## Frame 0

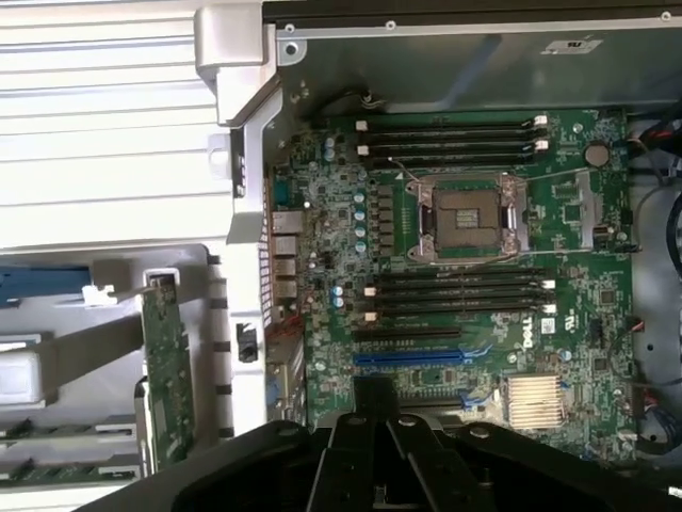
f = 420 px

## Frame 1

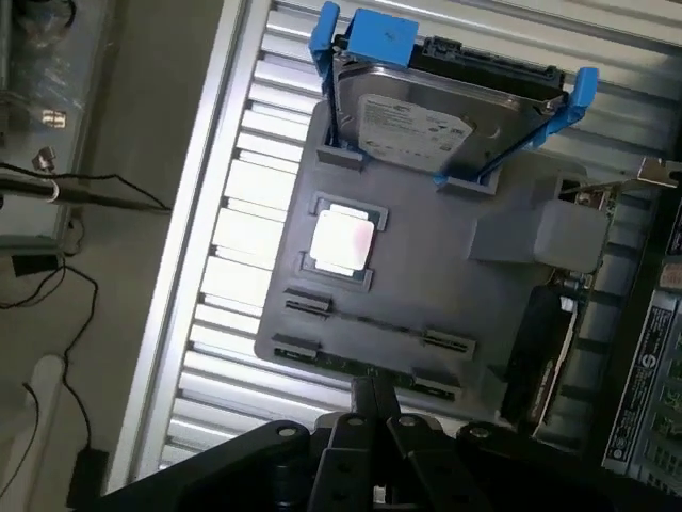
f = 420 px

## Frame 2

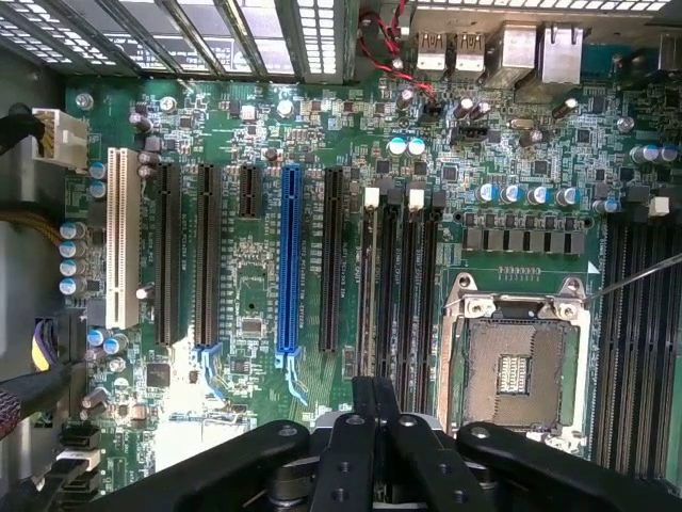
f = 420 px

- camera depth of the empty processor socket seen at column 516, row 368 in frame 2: 0.213 m
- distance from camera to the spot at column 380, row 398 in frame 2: 0.129 m
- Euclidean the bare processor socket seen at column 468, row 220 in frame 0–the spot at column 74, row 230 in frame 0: 0.352 m
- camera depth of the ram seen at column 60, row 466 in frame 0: 0.370 m
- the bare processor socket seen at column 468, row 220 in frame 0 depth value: 0.355 m
